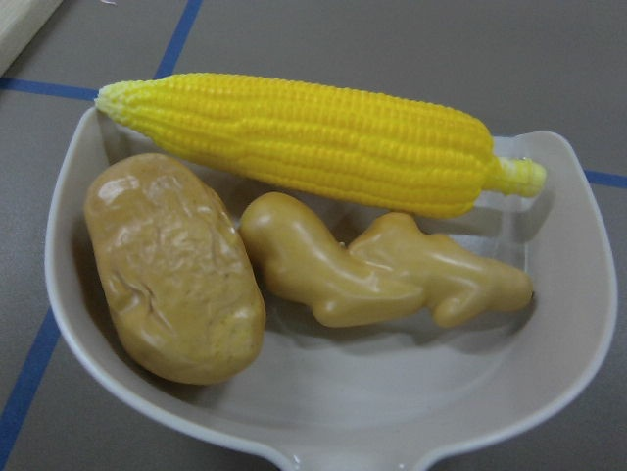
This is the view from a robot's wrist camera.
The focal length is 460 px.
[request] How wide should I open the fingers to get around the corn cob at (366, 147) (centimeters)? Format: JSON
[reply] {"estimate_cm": 4.7}
